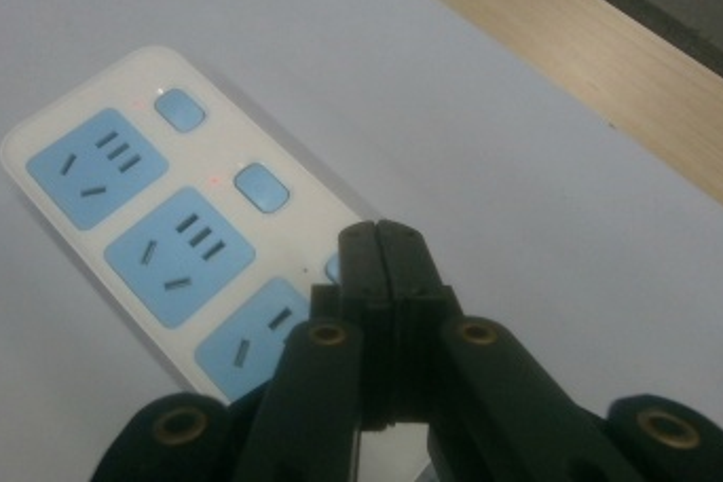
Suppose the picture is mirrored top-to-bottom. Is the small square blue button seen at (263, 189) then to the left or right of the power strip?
right

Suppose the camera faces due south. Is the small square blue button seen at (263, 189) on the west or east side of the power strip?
west

